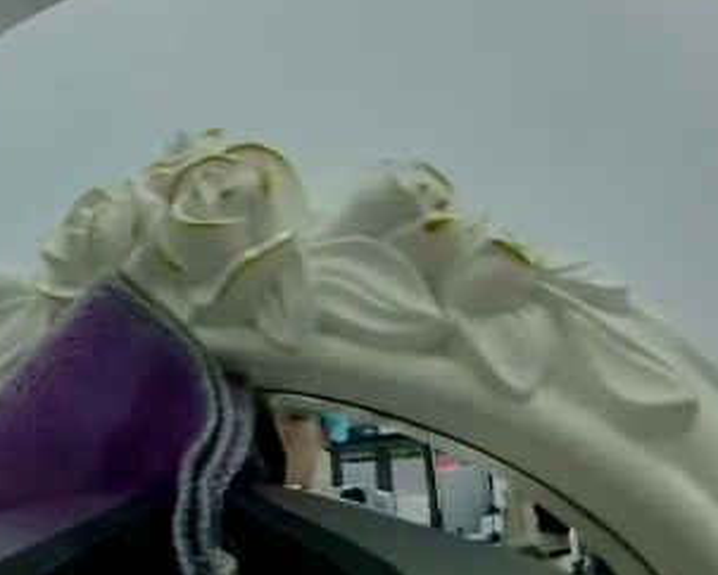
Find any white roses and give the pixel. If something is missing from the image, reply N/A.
(219, 210)
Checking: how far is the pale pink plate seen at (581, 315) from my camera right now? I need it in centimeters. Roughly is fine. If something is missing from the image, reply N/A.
N/A
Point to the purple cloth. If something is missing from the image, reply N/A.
(72, 412)
